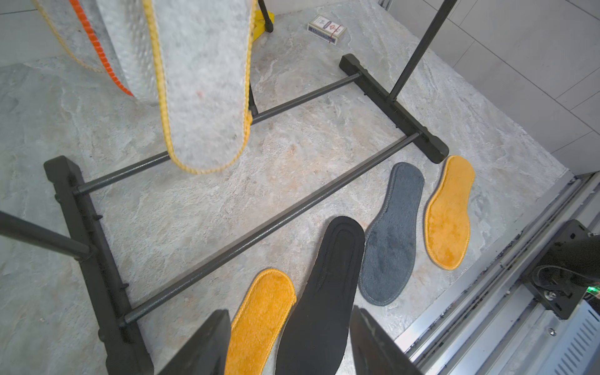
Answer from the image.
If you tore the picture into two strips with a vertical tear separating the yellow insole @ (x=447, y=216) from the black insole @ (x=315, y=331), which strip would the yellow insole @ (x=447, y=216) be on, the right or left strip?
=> Right
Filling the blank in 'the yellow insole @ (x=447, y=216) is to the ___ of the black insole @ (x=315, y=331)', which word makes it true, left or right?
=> Right
